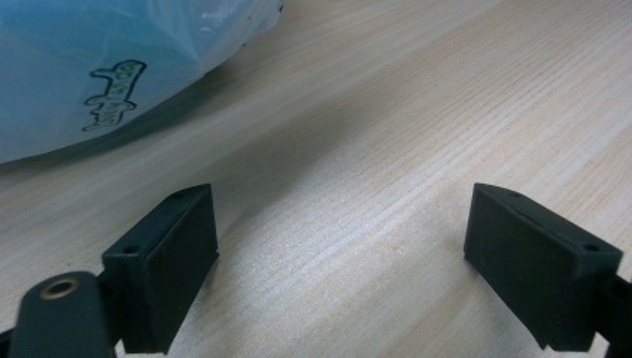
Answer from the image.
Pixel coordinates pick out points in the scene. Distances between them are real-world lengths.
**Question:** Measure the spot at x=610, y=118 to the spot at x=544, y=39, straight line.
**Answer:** 50 mm

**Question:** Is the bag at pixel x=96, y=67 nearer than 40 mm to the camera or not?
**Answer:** no

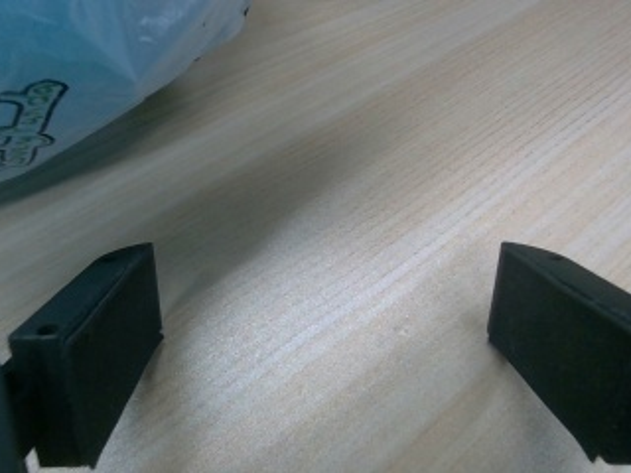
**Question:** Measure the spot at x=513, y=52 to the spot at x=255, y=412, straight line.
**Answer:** 152 mm

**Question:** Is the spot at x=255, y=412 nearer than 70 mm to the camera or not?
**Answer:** no

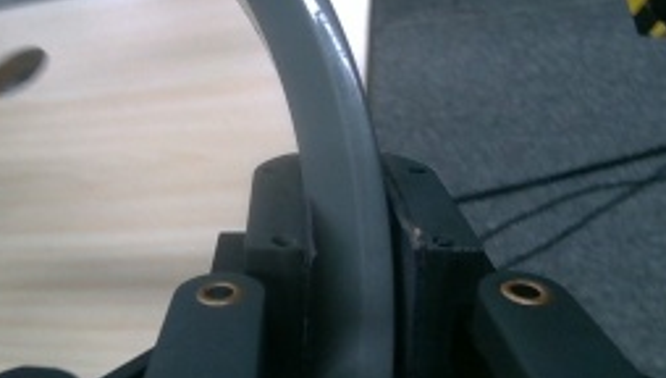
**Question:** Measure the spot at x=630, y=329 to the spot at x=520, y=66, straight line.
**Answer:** 543 mm

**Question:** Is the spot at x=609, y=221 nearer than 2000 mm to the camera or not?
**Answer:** yes

